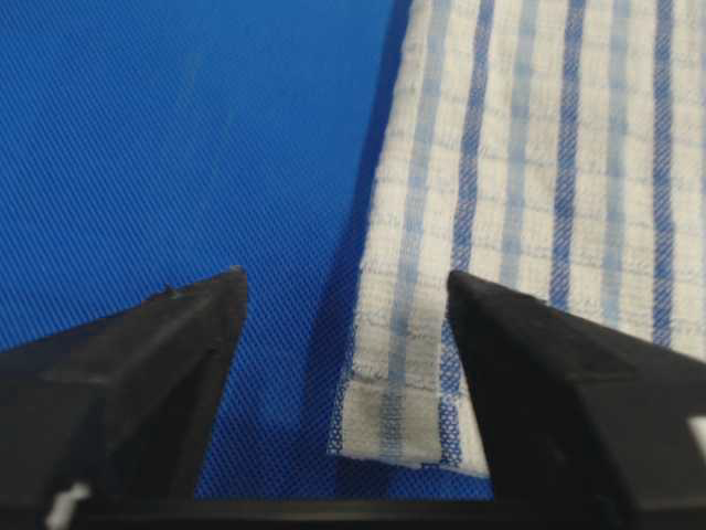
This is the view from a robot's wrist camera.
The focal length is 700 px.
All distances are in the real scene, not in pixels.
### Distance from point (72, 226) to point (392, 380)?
9.0 cm

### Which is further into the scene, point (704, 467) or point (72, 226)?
Point (72, 226)

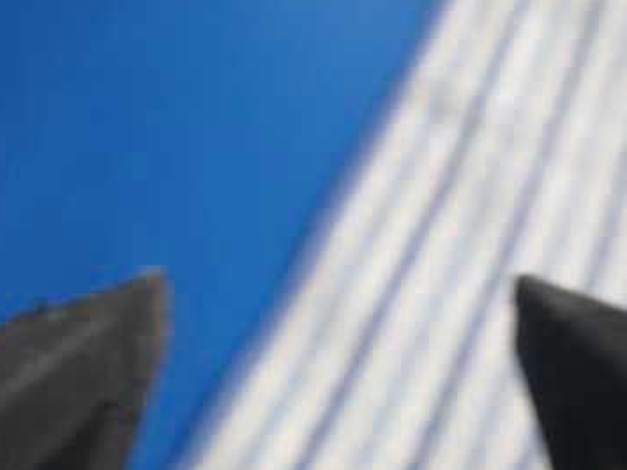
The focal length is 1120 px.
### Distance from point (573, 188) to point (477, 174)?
3.0 cm

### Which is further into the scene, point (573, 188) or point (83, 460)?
Point (573, 188)

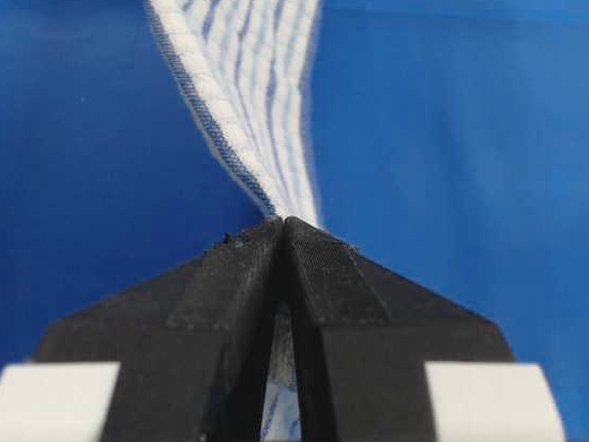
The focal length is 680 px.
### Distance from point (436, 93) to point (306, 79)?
7.5 cm

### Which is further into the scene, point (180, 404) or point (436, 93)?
Point (436, 93)

